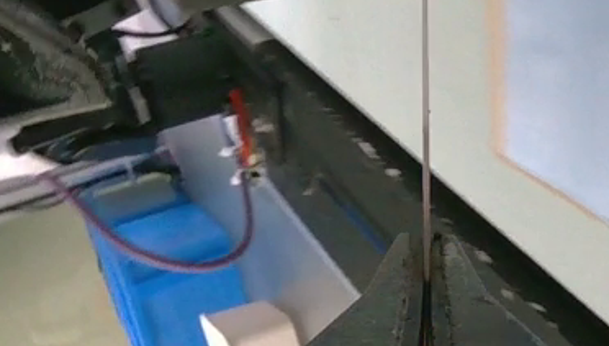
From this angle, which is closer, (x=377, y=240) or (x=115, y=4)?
(x=115, y=4)

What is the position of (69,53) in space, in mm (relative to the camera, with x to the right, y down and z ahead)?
(-56, -29, 182)

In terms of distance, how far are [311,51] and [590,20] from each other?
22.8 centimetres

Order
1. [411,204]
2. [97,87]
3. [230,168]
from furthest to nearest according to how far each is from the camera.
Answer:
[230,168]
[411,204]
[97,87]

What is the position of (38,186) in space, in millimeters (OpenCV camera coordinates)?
(-304, 15, 888)

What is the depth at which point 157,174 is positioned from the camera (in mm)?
937

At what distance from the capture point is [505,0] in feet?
0.785

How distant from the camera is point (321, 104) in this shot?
1.398 feet

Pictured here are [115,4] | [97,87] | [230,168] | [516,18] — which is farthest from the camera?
[230,168]

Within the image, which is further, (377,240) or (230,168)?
(230,168)

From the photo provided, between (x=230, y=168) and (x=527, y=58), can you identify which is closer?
(x=527, y=58)

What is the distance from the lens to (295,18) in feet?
1.387

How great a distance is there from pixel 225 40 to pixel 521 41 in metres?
0.327

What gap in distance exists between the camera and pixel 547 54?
228 mm

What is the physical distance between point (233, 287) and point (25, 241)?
1.009ft

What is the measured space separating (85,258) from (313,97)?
606 millimetres

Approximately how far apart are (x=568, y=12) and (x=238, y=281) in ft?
1.935

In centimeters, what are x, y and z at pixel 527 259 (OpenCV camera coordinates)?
(9.3, 3.6, 28.2)

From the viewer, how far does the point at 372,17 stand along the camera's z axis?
0.337 metres

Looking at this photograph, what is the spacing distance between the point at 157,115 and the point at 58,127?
73mm

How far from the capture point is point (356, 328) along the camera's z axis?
93 millimetres

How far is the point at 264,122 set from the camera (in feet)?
1.664

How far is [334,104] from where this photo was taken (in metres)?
0.415
